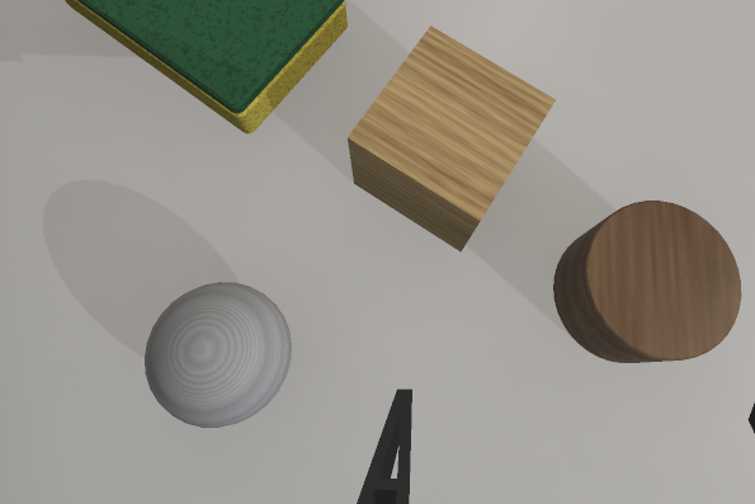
How far is the cylinder from where the fingertips are?
=> 0.074 m
how far to the cube @ column 444, row 136 from the fingertips
=> 0.087 m
Under 0.08 m from my fingertips to the ball? (Y/N)
=> N
Is point column 171, row 254 left or right of the robot hand?
=> left
Robot, is point column 722, row 117 under 0.2 m from your finger tips? (Y/N)
=> Y
